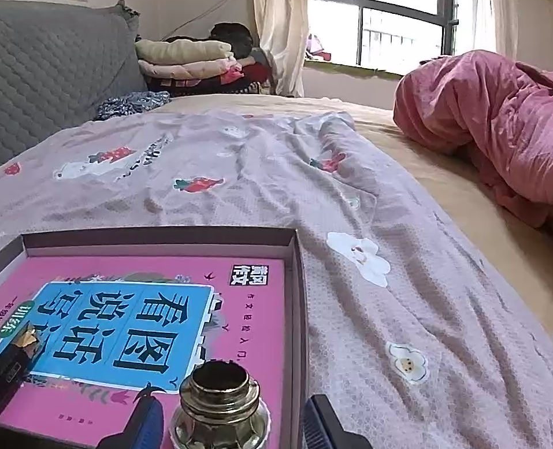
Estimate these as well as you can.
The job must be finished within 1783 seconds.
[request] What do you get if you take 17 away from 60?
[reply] 43
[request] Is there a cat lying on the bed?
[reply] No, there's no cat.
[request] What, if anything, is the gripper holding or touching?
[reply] A shiny, brass-coloured metal piece is between its fingers, but I can't tell whether they are touching it.
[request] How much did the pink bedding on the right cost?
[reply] I can't tell its price from a photo.
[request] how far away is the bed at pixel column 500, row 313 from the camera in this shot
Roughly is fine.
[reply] Roughly 282 mm
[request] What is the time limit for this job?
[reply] The time limit is 1783 seconds.
